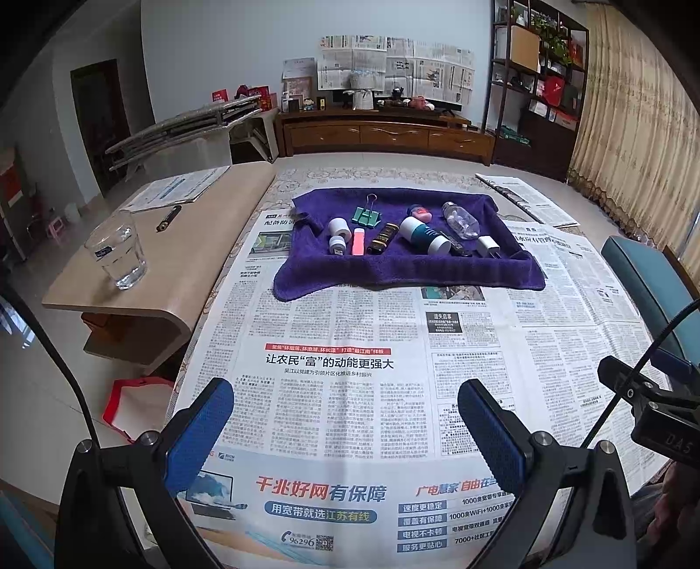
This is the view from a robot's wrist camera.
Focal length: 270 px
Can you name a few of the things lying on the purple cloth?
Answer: Green binder clip, clear bottle, pink stick
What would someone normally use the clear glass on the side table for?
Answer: It is normally used for drinking water or other beverages.
i need the depth for the dark tube at <383, 237>
Answer: 391 mm.
Does the camera see the point at <462, 341> from a shorter distance than the purple towel at <393, 272>? Answer yes or no.
Answer: Yes.
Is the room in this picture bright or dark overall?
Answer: Bright
is the camera less than 200 mm away from the wooden side bench at <184, 263>
Answer yes or no.
Answer: No.
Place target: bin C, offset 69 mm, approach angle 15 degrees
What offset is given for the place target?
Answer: 69 mm
